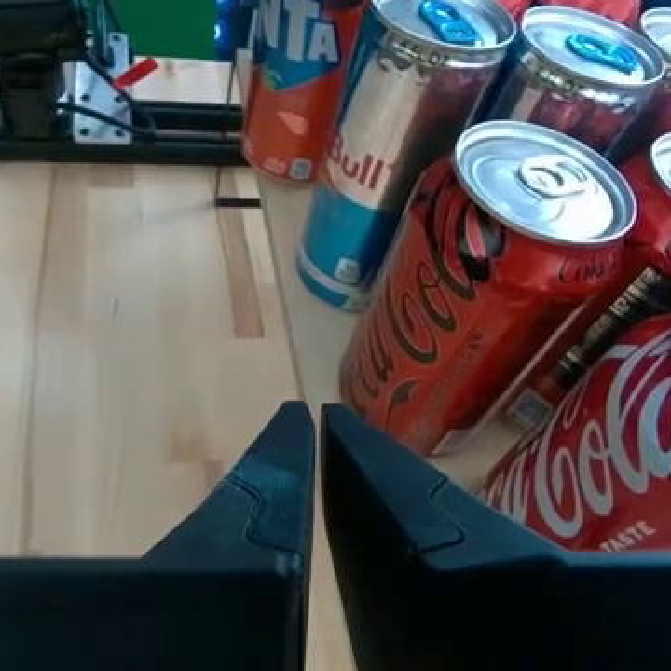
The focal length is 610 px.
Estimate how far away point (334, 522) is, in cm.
9.2
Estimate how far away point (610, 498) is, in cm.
15.2
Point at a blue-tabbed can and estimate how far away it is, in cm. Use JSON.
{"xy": [433, 43], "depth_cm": 19.2}
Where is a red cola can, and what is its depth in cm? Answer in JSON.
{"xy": [582, 77], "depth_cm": 19.5}
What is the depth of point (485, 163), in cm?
17.6
